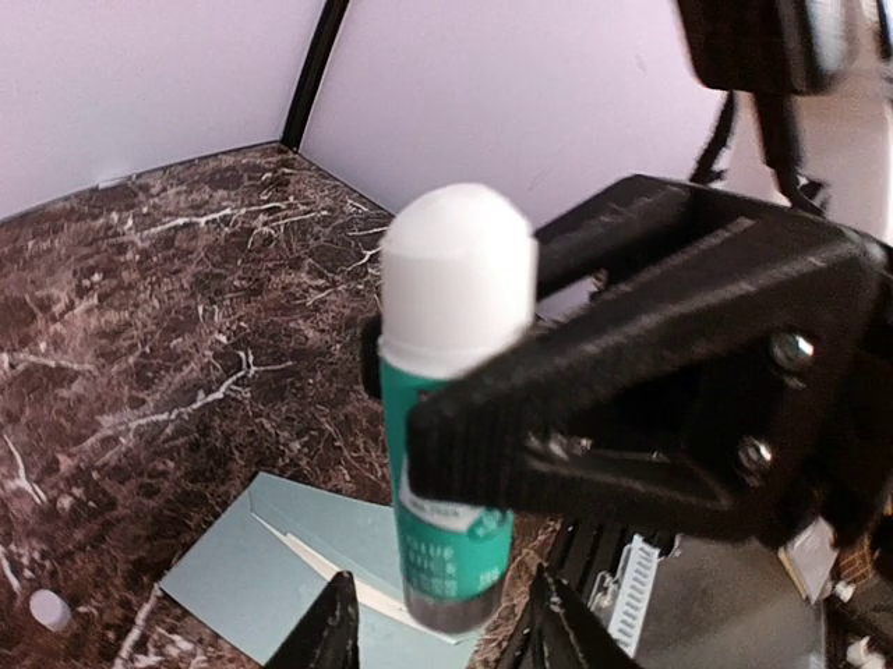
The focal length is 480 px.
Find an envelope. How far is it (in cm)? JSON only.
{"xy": [240, 579], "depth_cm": 29.2}
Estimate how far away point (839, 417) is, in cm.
6.7
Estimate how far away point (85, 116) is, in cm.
46.0
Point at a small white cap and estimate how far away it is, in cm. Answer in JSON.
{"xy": [461, 247], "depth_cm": 6.0}
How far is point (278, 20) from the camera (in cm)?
63.3
